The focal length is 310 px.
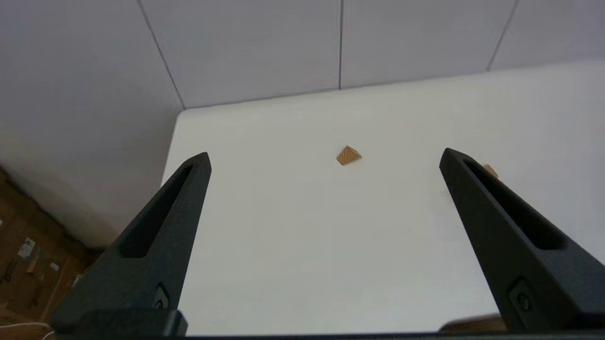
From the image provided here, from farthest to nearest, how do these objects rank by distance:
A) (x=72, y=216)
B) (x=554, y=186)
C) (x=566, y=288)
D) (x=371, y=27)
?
(x=72, y=216)
(x=371, y=27)
(x=554, y=186)
(x=566, y=288)

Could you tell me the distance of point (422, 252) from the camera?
47.8 centimetres

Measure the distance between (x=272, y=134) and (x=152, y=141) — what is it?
0.38 m

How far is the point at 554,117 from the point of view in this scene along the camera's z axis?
0.67 m

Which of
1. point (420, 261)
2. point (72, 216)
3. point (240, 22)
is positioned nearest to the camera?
point (420, 261)

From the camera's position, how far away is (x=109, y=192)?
0.97 m

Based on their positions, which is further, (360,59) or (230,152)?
(360,59)

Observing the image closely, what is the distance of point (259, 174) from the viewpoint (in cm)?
60.4

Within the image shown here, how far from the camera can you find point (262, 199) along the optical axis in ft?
1.85

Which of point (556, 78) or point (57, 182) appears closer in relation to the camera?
point (556, 78)

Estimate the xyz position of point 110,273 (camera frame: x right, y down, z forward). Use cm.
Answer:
(-4.5, 2.3, 7.0)

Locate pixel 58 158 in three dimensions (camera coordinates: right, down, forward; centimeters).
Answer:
(-68.8, -4.3, 83.5)

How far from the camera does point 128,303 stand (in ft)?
0.21

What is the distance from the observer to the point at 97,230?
1169 mm

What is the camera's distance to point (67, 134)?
78.0 cm

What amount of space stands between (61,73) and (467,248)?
0.88 metres

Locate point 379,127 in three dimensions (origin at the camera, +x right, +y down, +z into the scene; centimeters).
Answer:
(16.1, -10.4, 67.9)

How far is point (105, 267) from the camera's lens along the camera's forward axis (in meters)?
0.07

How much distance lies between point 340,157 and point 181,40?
418 mm

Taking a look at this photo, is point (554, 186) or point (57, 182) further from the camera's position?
point (57, 182)

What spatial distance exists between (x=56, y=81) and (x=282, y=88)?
0.51m

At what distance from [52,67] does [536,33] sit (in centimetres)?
112.1

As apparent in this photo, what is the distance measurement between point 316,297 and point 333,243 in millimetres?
90
